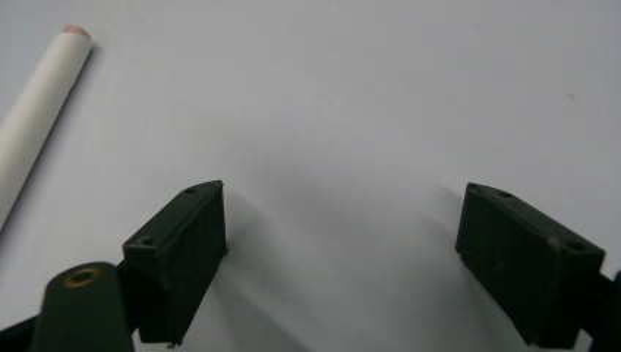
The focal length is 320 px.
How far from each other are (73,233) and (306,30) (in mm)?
129

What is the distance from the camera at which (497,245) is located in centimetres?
7.3

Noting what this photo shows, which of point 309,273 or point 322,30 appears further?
point 322,30

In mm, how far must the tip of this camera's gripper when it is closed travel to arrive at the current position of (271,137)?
34

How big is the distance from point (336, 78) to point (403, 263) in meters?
0.082

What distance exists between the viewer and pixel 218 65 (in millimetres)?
144

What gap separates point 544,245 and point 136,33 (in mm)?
180

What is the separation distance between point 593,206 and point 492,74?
0.066 m

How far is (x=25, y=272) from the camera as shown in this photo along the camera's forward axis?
9.9cm

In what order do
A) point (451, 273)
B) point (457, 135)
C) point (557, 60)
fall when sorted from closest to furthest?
1. point (451, 273)
2. point (457, 135)
3. point (557, 60)

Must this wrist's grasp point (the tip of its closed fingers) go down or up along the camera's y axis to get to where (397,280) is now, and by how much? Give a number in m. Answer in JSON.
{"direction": "down", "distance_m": 0.026}

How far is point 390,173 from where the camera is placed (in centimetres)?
11.6

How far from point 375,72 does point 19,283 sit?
149 mm

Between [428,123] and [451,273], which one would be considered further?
[428,123]

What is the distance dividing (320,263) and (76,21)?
17.0 centimetres

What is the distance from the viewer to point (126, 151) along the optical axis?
0.397 feet

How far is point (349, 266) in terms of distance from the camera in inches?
3.94

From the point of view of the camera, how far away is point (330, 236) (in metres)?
0.105

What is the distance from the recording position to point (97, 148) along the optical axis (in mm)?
122

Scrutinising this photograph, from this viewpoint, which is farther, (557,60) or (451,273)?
(557,60)

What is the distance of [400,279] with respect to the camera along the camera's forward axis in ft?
0.321

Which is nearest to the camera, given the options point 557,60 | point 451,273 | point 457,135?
point 451,273

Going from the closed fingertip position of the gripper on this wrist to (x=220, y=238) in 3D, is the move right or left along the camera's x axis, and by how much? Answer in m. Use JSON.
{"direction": "left", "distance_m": 0.034}

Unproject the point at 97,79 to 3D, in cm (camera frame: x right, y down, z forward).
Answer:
(-9.4, -4.2, 13.9)

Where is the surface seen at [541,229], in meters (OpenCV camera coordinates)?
(0.046, 0.011, 0.063)

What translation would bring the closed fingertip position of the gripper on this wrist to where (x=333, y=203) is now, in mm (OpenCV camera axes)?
(-1, 3, -2)

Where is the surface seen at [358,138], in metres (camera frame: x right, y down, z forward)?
(0.019, -0.014, 0.124)
